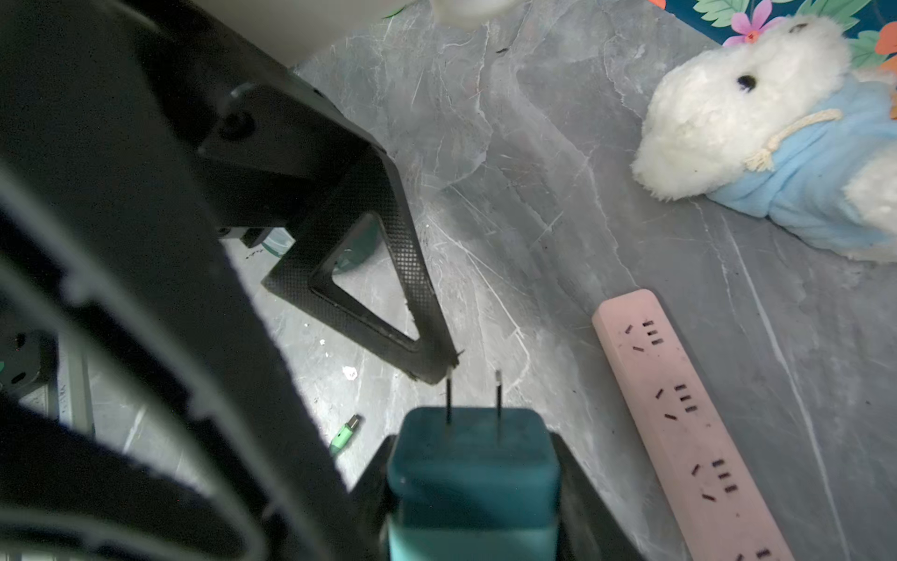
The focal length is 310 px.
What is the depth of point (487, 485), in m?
0.067
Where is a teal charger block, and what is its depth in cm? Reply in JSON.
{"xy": [471, 472], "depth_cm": 6.8}
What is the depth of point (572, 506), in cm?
6.8
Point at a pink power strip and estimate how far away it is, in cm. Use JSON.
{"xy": [730, 530], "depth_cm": 17.5}
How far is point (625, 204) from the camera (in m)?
0.296
